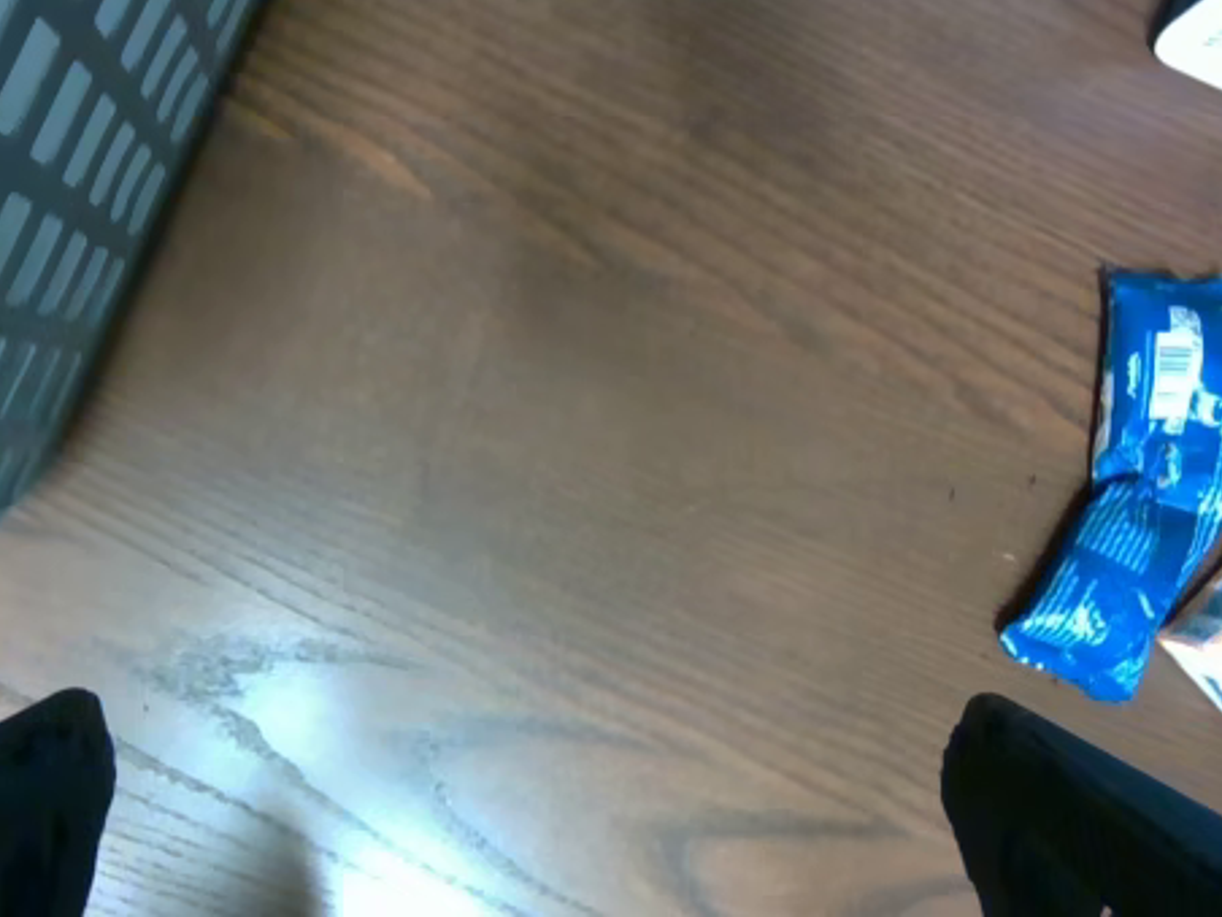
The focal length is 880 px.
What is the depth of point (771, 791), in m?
0.376
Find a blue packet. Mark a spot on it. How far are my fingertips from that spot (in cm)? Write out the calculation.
Where the fingertips would meet: at (512, 743), depth ≈ 9.5 cm
Blue packet: at (1131, 553), depth ≈ 36.6 cm
Ahead = object depth - fingertip depth = 36.6 - 9.5 = 27.1 cm
Right of the fingertips ≈ 25.8 cm
Down from the fingertips ≈ 1.7 cm
Straight-line distance = sqrt(ahead^2 + right^2 + down^2) = sqrt(27.1^2 + 25.8^2 + 1.7^2) = 37.5 cm
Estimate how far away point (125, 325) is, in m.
0.355
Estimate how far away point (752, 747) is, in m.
0.376
